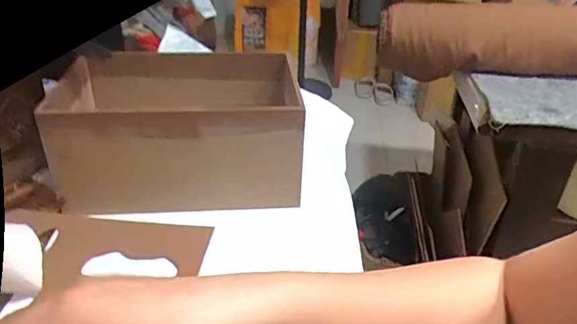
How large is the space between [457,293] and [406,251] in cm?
106.3

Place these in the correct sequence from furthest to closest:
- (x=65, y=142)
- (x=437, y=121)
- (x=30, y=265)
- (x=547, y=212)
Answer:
(x=437, y=121), (x=547, y=212), (x=65, y=142), (x=30, y=265)

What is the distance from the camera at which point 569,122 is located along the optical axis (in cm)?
73.5

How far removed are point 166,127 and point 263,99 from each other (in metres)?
0.21

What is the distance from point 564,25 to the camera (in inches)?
31.70

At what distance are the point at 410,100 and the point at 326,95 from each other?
413 millimetres

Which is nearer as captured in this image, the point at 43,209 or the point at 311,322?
the point at 311,322

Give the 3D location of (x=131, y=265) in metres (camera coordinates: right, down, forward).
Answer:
(-0.153, 0.101, 0.463)

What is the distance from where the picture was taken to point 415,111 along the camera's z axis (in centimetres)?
222.0

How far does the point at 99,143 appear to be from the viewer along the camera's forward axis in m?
0.47

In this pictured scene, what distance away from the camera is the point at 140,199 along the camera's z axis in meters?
0.52

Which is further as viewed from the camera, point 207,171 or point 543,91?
point 543,91

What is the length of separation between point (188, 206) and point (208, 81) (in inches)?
7.53

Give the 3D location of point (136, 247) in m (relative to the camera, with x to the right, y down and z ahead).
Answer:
(-0.164, 0.091, 0.511)

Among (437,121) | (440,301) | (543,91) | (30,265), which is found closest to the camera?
(440,301)

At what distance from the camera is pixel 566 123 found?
734 millimetres

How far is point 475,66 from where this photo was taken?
0.86 meters

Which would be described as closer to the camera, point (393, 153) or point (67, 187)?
point (67, 187)

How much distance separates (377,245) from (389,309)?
1.07m

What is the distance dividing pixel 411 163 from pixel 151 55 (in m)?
1.66

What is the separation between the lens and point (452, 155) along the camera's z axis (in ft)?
4.21

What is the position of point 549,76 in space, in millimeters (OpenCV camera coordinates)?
(469, -154, 854)

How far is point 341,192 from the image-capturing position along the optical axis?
0.68 meters
